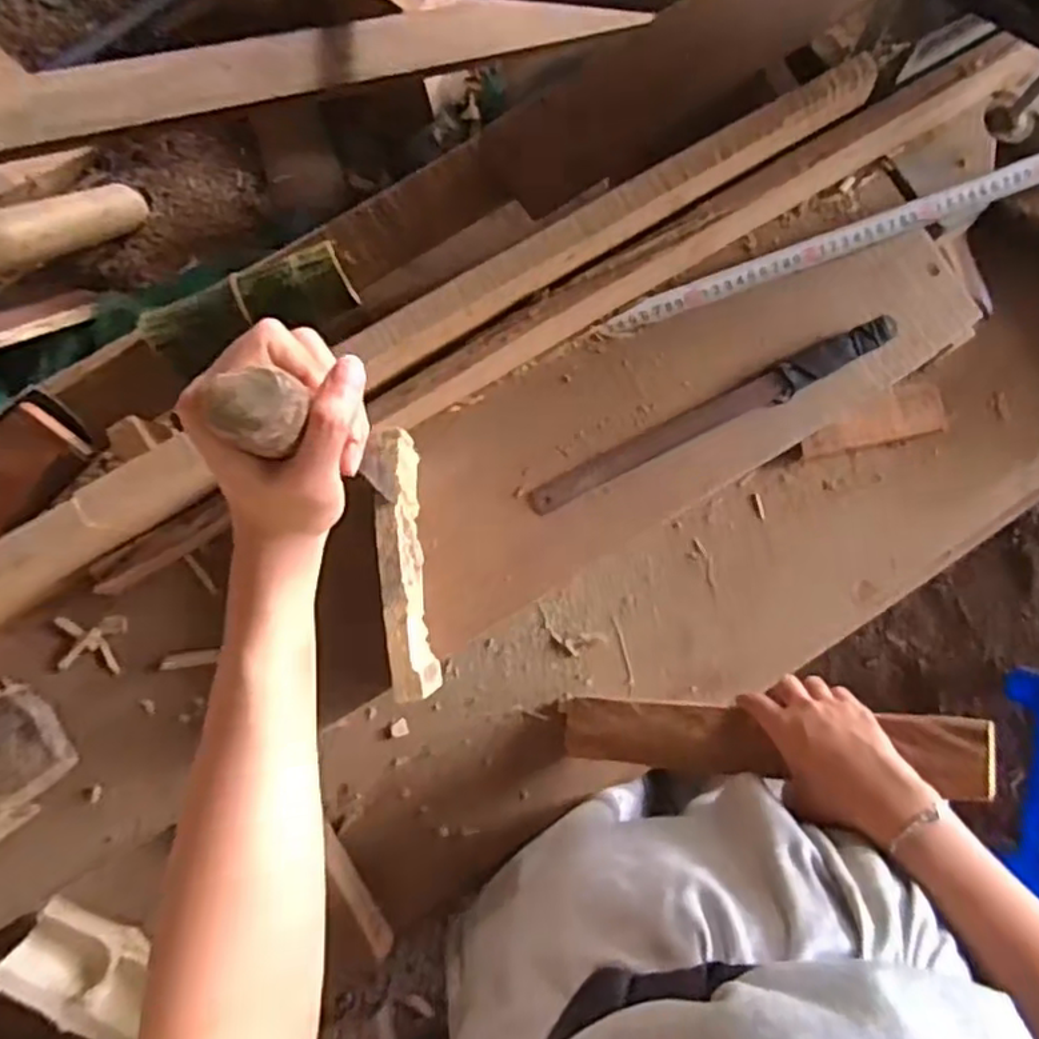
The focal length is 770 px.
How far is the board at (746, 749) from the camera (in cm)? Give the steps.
Edge pixels: (564, 719), (994, 763)
Physical size ~ 31.2 cm
Size in pixels = sqrt((994 - 564)**2 + (763 - 719)**2) = 432 px
Depth = focal length * physical size / size in pixels = 770 * 31.2 / 432 = 55.6 cm
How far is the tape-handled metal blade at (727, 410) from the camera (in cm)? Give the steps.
Edge pixels: (531, 508), (895, 321)
Physical size ~ 30.9 cm
Size in pixels = sqrt((895 - 531)**2 + (508 - 321)**2) = 409 px
Depth = focal length * physical size / size in pixels = 770 * 30.9 / 409 = 58.2 cm
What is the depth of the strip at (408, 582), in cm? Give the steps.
Edge pixels: (389, 430), (419, 700)
Physical size ~ 18.5 cm
Size in pixels = sqrt((419 - 389)**2 + (700 - 430)**2) = 272 px
Depth = focal length * physical size / size in pixels = 770 * 18.5 / 272 = 52.4 cm
